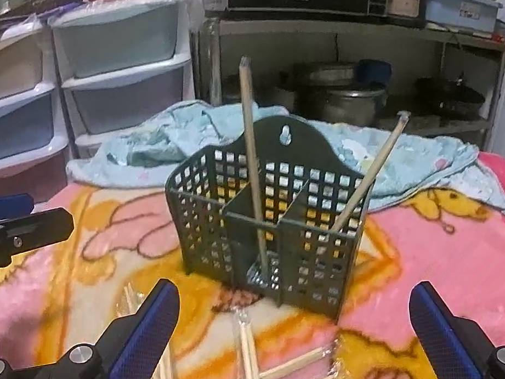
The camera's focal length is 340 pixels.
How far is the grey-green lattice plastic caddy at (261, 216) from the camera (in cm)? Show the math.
True size: about 17.4 cm
Edge pixels: (242, 289), (289, 116)
Apparent size = sqrt((289 - 242)^2 + (289 - 116)^2) = 179 px
Distance = focal length * true size / apparent size = 340 * 17.4 / 179 = 33.1 cm
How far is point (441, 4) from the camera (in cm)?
96.3
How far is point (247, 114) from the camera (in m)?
0.296
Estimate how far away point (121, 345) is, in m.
0.076
